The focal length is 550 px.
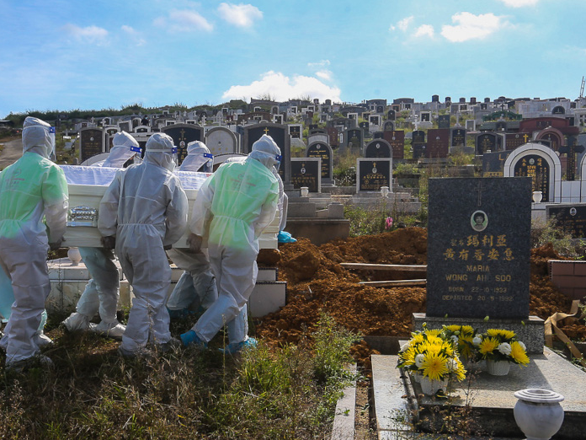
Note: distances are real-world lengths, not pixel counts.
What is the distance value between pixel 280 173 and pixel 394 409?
12.6m

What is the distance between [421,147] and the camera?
95.8 ft

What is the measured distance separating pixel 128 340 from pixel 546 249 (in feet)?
20.1

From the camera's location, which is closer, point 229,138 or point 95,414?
point 95,414

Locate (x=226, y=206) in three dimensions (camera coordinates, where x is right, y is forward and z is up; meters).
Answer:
(-0.64, 5.27, 0.13)

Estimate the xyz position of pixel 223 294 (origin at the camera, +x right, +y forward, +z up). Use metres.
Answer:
(-0.66, 5.26, -0.71)

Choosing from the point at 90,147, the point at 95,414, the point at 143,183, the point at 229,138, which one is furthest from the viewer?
the point at 90,147

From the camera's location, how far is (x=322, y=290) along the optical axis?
6.92 m

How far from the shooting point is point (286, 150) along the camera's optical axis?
15.8 metres

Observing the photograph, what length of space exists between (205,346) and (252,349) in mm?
692

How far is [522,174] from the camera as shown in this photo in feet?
50.8

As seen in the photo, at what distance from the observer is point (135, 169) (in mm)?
5101

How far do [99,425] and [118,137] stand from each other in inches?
173

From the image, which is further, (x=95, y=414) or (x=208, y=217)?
(x=208, y=217)

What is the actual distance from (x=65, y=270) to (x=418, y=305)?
425 cm

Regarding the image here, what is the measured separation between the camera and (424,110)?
49.3 m

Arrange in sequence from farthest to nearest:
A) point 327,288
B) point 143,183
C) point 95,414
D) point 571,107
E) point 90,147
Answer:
point 571,107
point 90,147
point 327,288
point 143,183
point 95,414

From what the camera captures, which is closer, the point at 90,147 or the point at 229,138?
the point at 229,138

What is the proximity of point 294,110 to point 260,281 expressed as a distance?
41.5 metres

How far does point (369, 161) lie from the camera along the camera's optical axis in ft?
56.9

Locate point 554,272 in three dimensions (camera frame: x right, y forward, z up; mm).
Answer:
(3443, 7147, -692)

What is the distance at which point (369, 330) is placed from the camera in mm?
6008

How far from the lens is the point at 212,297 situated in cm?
621
